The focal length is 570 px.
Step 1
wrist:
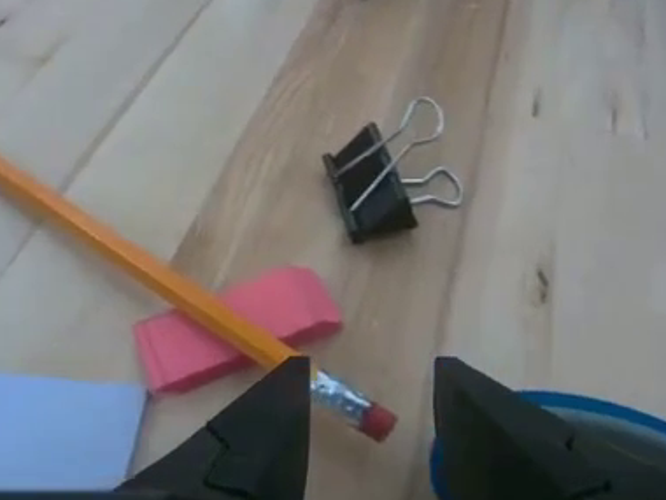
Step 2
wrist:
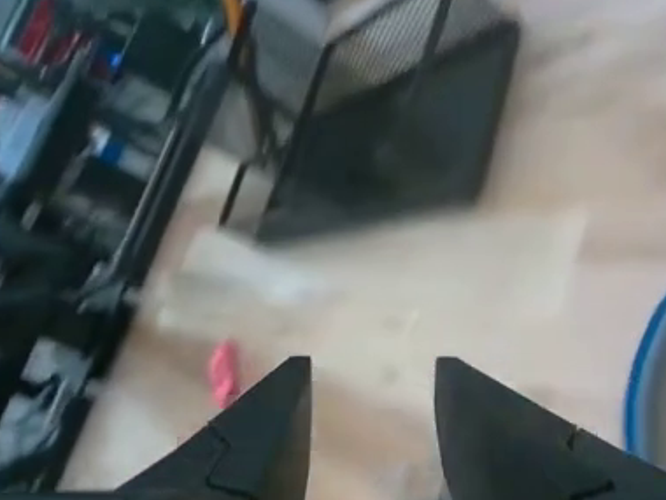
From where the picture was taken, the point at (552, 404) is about 7.5 inches away.
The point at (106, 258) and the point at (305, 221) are 15.6 inches apart.
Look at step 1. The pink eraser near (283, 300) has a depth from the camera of 5.8 inches.
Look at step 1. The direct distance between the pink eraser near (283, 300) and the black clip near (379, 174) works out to 1.8 inches.
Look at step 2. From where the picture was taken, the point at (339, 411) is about 10.9 inches away.
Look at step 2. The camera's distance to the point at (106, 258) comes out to 25.7 inches.
